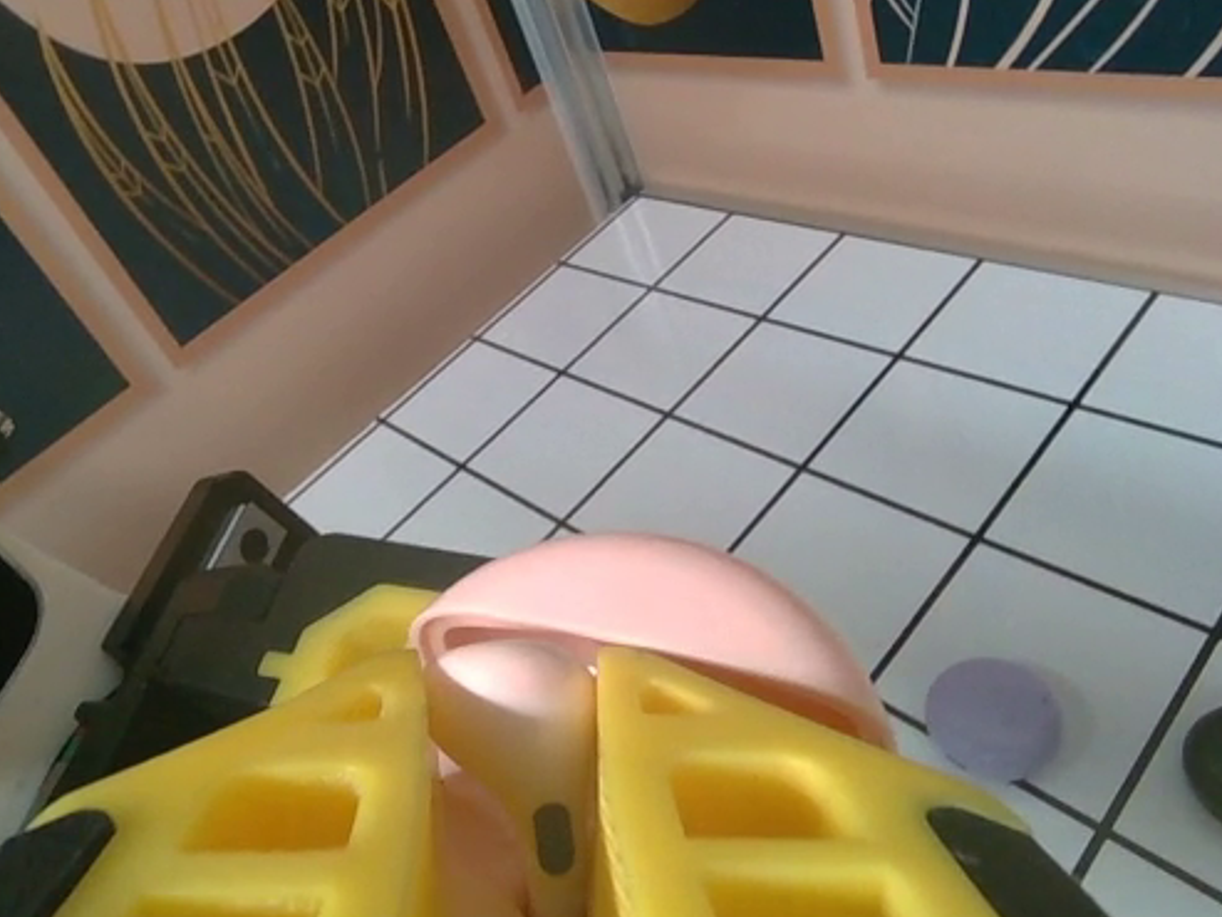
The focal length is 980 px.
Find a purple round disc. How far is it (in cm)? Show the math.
Position in the image: (995, 717)
Edge pixels: (992, 660), (992, 779)
Span in pixels = 779 - 660 = 119 px
Physical span ~ 4.7 cm
Distance from the camera = focal length * physical span / span in pixels = 980 * 4.7 / 119 = 38.7 cm
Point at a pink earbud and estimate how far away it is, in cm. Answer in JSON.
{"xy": [509, 700], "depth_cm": 8.6}
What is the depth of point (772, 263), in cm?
70.0
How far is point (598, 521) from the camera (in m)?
0.572
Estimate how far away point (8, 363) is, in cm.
63.1
